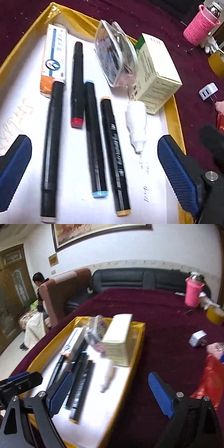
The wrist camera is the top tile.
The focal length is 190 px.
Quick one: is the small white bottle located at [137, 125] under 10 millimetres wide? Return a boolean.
false

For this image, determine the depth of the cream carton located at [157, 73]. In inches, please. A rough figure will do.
9 inches

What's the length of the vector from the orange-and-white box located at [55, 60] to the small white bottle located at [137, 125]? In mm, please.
130 millimetres

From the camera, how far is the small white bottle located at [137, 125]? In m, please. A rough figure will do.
0.23 metres

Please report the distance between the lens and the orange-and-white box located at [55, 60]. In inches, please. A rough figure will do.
9 inches

